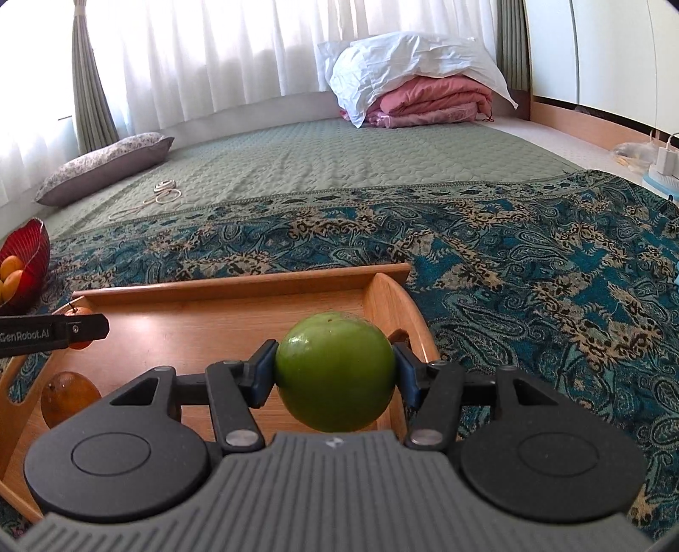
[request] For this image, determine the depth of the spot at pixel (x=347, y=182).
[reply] 21.8 in
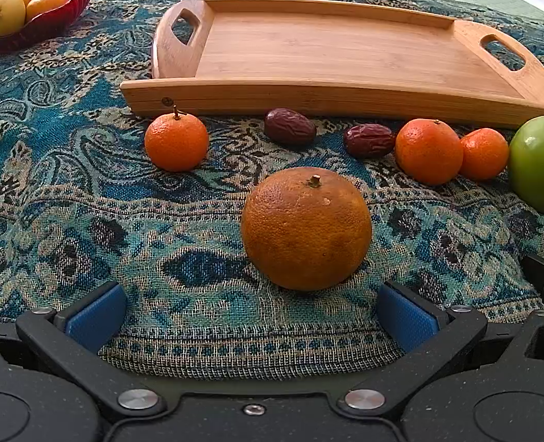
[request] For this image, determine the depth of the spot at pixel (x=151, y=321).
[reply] 5.5 in
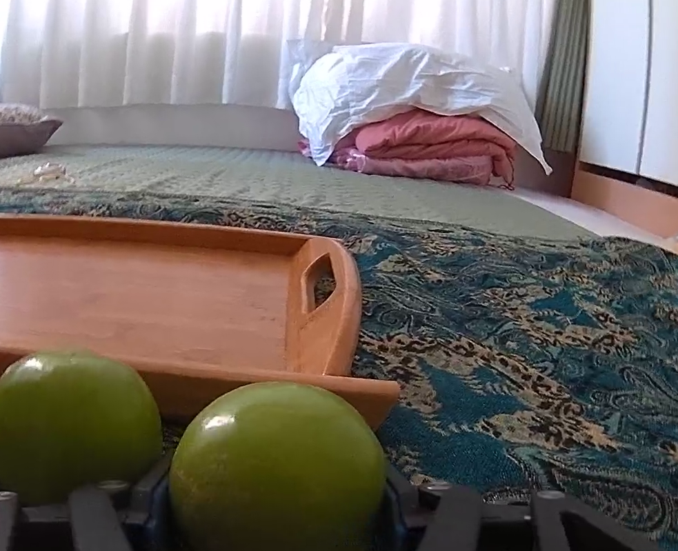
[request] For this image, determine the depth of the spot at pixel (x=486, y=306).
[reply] 14.8 in
